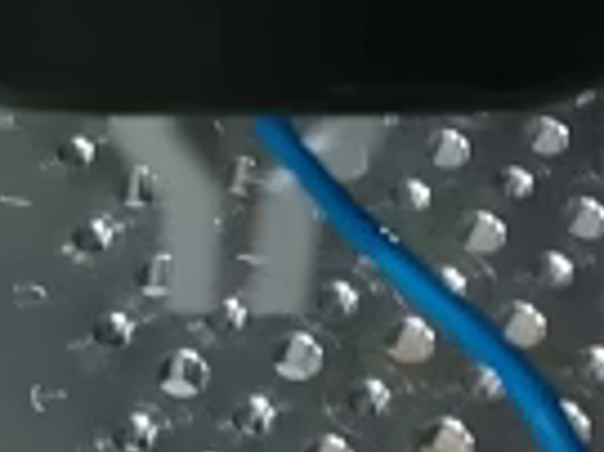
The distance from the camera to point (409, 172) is 26 centimeters.
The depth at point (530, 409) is 23 centimeters.
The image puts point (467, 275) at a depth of 25 centimeters.
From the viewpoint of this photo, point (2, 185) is 24 centimeters away.
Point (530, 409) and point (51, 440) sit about 8 centimeters from each other.
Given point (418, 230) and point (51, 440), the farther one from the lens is point (418, 230).
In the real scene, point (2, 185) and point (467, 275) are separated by 9 centimeters, point to point.
